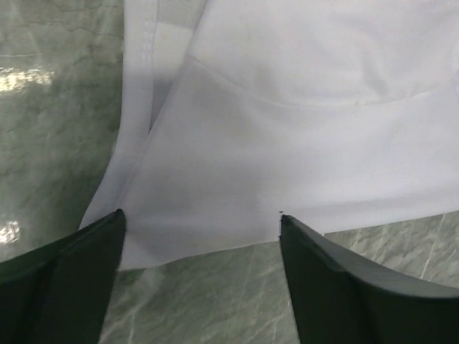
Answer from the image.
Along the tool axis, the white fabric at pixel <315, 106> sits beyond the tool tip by 77 mm.
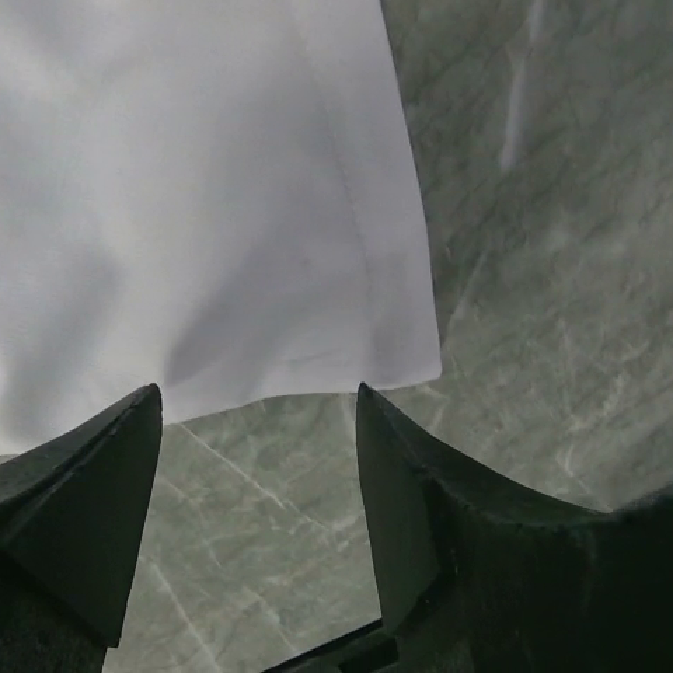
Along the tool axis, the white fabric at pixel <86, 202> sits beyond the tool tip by 36 mm.
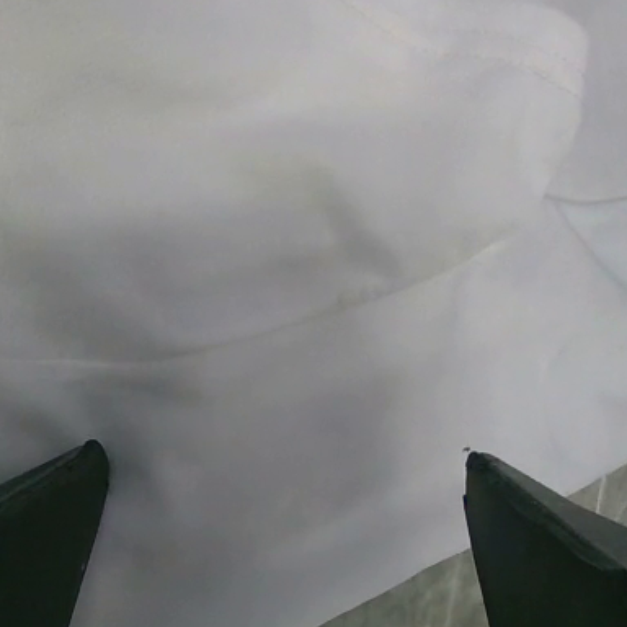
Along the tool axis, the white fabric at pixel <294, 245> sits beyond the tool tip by 56 mm.
